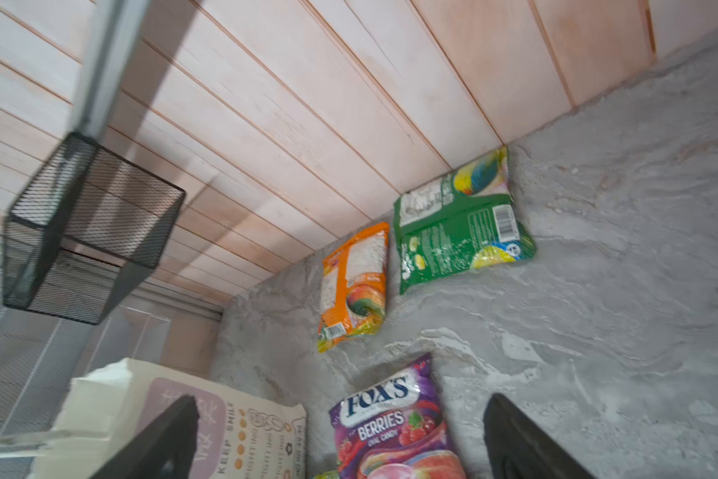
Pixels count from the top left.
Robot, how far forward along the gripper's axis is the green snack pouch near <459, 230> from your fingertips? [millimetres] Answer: Approximately 251 mm.
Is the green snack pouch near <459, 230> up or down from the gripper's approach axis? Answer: Down.
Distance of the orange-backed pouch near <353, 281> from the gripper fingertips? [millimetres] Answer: Approximately 336 mm.
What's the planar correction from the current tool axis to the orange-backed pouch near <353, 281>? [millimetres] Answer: Right: 11 mm; down: 154 mm.
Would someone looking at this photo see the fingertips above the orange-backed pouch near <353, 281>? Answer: No.
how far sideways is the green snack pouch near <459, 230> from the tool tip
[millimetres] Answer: Right: 129 mm.
